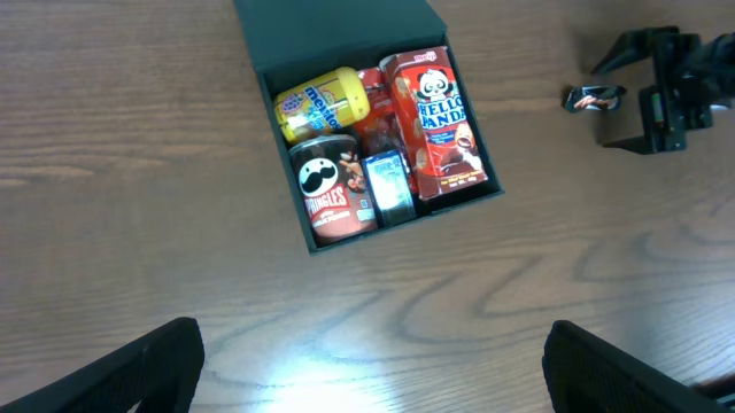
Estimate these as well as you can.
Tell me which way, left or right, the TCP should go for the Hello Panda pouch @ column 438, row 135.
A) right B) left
A) right
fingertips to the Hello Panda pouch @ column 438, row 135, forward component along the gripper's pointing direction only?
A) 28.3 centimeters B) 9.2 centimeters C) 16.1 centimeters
A) 28.3 centimeters
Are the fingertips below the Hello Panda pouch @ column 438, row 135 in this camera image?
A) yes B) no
A) yes
